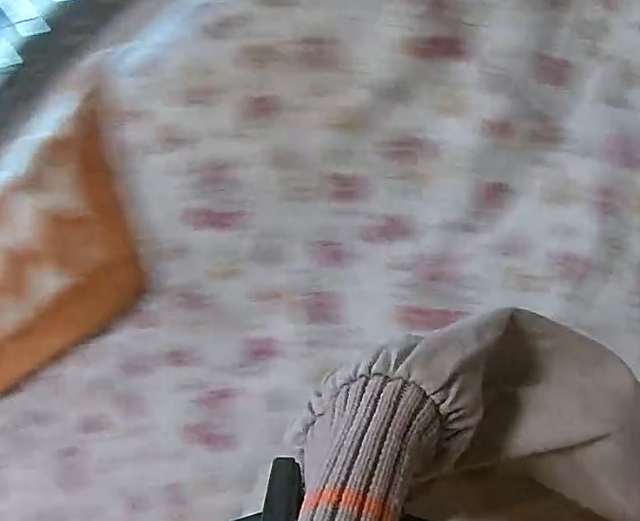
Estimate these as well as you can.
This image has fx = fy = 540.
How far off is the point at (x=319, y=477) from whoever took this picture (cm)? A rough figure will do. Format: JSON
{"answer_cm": 9}
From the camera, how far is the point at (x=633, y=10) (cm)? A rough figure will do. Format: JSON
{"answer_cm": 38}
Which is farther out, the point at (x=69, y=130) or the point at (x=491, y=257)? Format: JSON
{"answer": "point at (x=69, y=130)"}
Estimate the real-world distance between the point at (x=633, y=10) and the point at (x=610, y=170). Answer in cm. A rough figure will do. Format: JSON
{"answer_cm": 15}
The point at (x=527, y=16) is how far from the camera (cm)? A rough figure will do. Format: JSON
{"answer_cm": 41}
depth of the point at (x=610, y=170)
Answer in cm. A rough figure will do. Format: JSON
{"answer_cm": 39}
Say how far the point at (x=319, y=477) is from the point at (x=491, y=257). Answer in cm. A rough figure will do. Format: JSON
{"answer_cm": 38}
